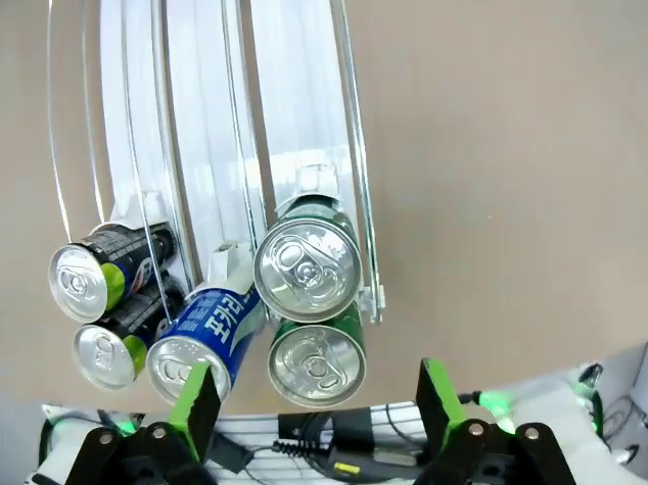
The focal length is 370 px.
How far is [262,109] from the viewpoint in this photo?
285 millimetres

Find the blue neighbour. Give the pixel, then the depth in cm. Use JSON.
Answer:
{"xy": [201, 339], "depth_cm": 18.7}

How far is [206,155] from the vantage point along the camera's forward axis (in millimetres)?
293

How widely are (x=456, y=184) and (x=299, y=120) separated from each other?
140 mm

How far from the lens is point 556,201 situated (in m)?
0.299

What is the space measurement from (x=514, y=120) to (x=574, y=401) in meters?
0.461

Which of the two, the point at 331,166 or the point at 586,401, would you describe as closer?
the point at 331,166

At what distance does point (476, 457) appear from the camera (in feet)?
0.251

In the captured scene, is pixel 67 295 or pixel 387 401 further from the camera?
pixel 387 401

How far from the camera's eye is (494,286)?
31.9 centimetres

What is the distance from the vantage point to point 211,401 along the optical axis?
117 mm

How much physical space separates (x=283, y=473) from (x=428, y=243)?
49.8cm

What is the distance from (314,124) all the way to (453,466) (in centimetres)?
26.1

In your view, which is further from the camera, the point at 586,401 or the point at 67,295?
the point at 586,401

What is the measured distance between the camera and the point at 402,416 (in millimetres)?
524

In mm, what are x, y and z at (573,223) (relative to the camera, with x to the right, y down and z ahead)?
(241, -20, 302)

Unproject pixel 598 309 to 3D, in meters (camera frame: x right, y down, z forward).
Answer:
(0.299, 0.071, 0.323)

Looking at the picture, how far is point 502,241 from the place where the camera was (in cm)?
30.9
